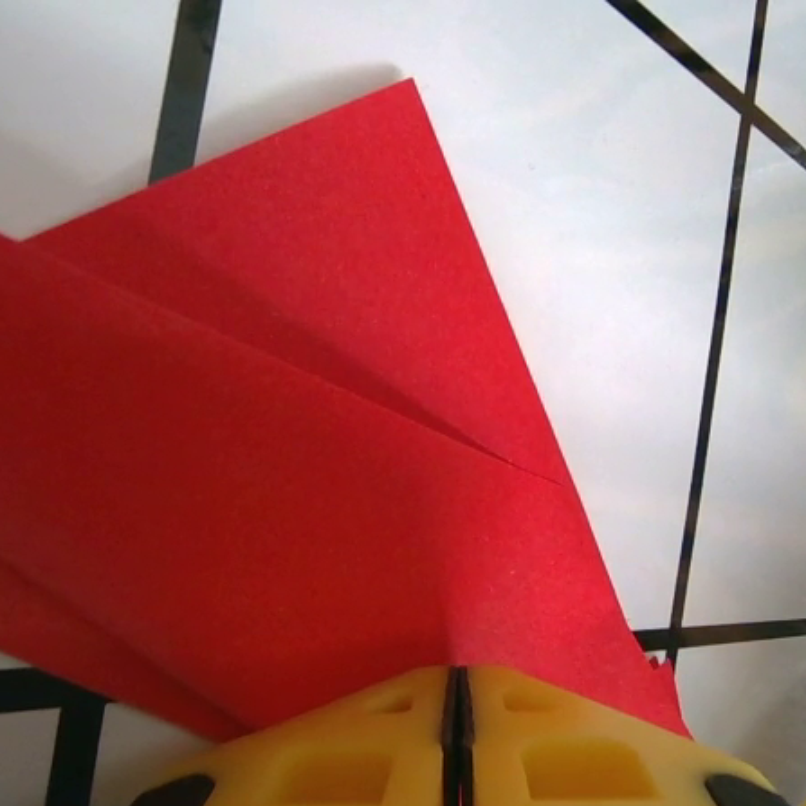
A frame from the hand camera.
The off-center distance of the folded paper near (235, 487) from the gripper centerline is 23 mm to the left.
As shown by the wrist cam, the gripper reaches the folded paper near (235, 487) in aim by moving up.
